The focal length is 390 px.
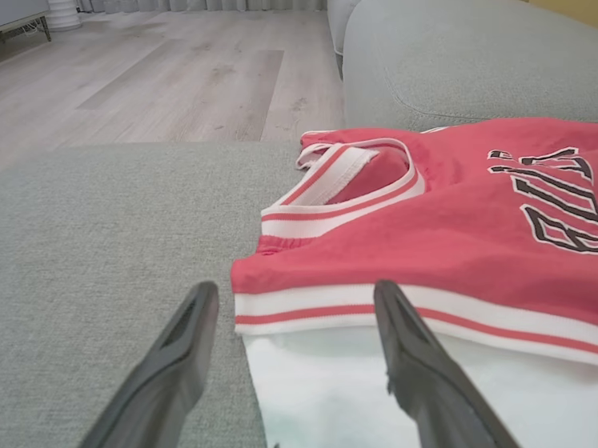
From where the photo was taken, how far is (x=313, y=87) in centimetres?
166.5

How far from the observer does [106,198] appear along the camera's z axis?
10.92 inches

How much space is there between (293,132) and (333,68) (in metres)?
0.766

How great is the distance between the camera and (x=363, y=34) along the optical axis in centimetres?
100.7

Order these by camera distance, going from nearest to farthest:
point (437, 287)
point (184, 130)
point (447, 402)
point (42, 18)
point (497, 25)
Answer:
point (447, 402)
point (437, 287)
point (497, 25)
point (184, 130)
point (42, 18)

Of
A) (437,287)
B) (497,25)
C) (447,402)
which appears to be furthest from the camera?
(497,25)

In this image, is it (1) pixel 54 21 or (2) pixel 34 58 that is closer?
(2) pixel 34 58

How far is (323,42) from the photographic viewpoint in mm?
2329

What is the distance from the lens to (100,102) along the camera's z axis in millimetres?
1521

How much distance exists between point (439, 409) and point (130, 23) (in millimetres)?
3331

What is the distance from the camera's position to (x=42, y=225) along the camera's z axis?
25.1cm

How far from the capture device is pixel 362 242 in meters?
0.177

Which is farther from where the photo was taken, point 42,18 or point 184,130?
point 42,18

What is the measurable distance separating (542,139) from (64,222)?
0.352 meters

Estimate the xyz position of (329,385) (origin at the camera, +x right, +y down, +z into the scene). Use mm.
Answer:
(11, 60, 140)

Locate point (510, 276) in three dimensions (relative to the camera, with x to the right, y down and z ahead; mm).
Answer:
(81, 20, 149)

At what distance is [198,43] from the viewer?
2317 millimetres

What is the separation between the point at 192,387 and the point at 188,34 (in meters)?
2.817

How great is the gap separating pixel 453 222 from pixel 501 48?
1.931ft

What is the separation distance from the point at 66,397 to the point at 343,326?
0.112 m

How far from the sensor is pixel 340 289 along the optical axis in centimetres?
15.7

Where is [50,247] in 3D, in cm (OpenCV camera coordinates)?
(-14.8, 1.4, 22.9)
